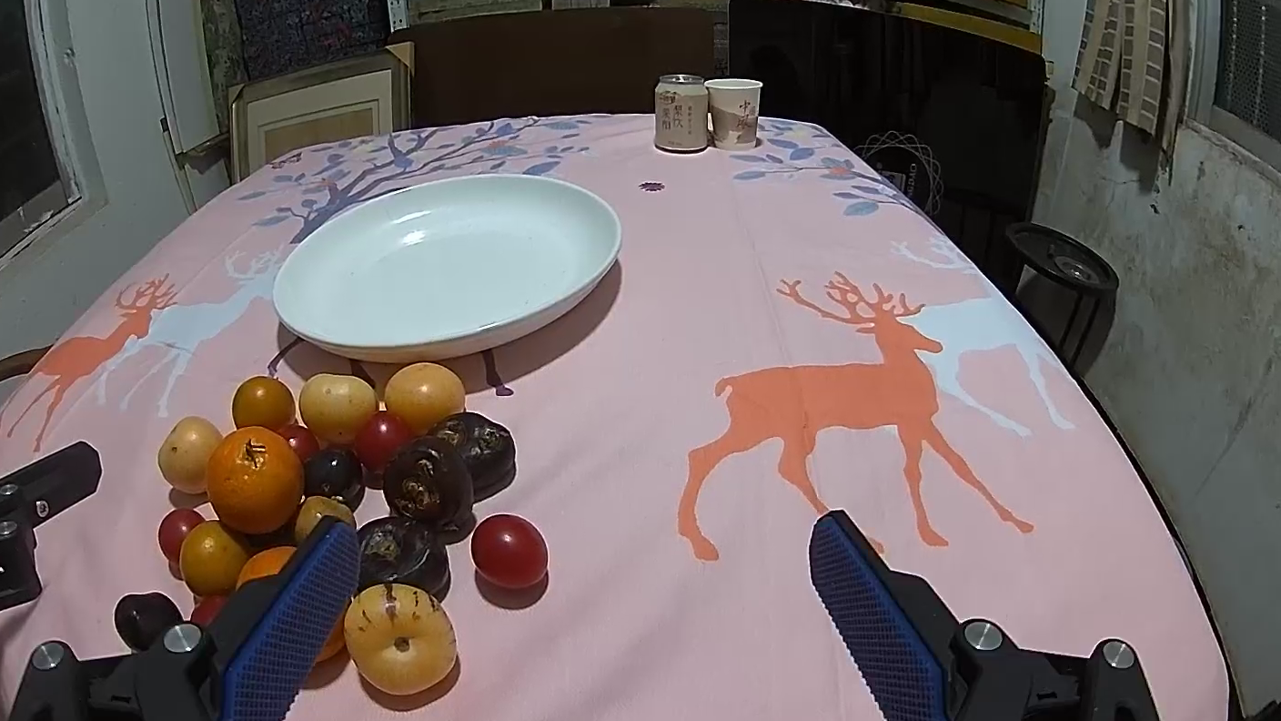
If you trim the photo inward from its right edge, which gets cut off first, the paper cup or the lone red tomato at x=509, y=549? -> the paper cup
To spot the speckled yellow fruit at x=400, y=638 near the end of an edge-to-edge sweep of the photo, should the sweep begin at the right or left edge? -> right
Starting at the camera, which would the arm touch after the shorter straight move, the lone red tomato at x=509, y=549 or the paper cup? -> the lone red tomato
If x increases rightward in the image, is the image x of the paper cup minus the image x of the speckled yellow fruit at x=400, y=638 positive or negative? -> positive
